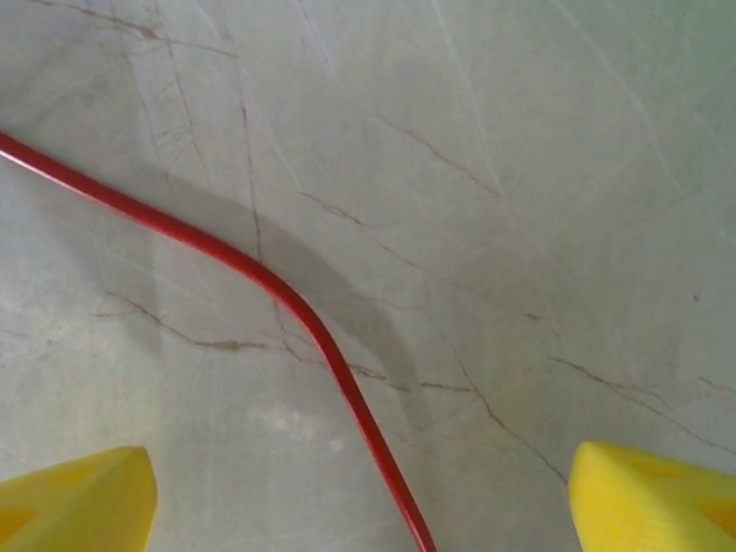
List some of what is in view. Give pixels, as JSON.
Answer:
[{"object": "red cable", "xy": [263, 277]}]

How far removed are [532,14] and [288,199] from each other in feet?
0.158

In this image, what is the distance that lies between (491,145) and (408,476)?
0.208 ft

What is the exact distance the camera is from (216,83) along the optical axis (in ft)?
0.277

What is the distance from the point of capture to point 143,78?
0.275ft

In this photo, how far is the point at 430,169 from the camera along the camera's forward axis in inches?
3.49

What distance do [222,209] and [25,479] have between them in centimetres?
5.1

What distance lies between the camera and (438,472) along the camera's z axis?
0.104m

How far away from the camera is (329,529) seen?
107mm

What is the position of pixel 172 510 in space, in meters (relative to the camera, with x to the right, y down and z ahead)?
(-0.039, 0.047, 0.105)

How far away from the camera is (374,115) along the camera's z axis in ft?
0.283

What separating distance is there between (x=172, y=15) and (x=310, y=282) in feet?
0.157

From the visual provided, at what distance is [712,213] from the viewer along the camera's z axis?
0.300 feet

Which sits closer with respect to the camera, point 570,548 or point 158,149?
point 158,149

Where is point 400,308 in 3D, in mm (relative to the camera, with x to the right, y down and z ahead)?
(6, 6, 95)

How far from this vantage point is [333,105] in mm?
86

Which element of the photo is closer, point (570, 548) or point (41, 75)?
point (41, 75)
